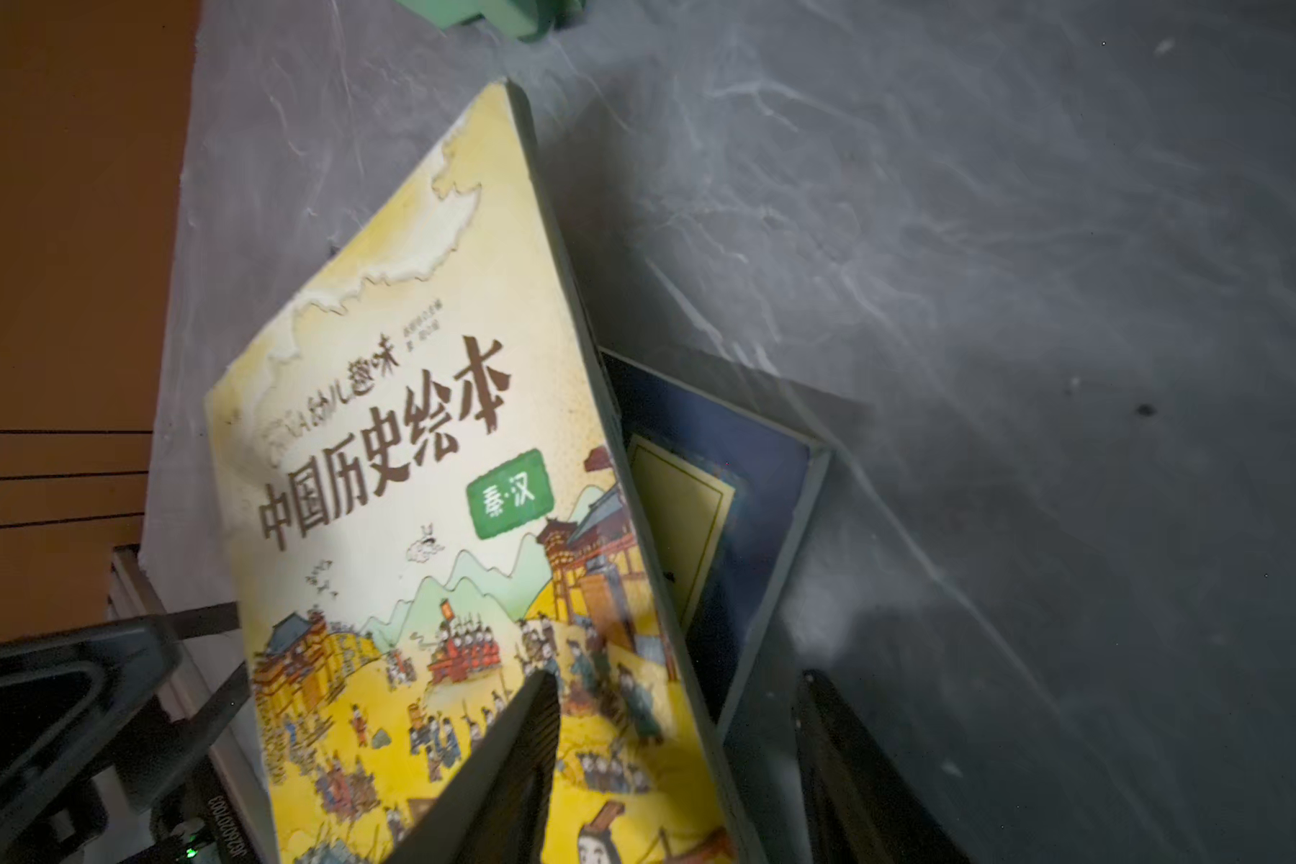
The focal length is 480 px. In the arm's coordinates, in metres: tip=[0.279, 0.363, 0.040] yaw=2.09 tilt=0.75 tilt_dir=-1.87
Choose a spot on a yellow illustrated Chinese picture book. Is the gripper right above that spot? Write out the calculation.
Yellow illustrated Chinese picture book: pixel (439, 550)
Spot straight below the gripper: (679, 698)
Gap right in the image ~ -0.074 m
Gap up in the image ~ 0.019 m
Image right, in the arm's axes = (cos(yaw), sin(yaw)) = (cos(2.09), sin(2.09)) = (-0.496, 0.868)
Image up, in the arm's axes = (-sin(yaw), cos(yaw)) = (-0.868, -0.496)
Move = gap right * image right + gap up * image up = -0.074 * (-0.496, 0.868) + 0.019 * (-0.868, -0.496) = (0.020, -0.074) m
Target = tip + move = (0.279, 0.363) + (0.020, -0.074) = (0.299, 0.289) m
Distance to move = sqrt(0.020**2 + (-0.074)**2) = 0.077 m
Lined up (within 0.02 m)? 0.077 >= 0.02, so no
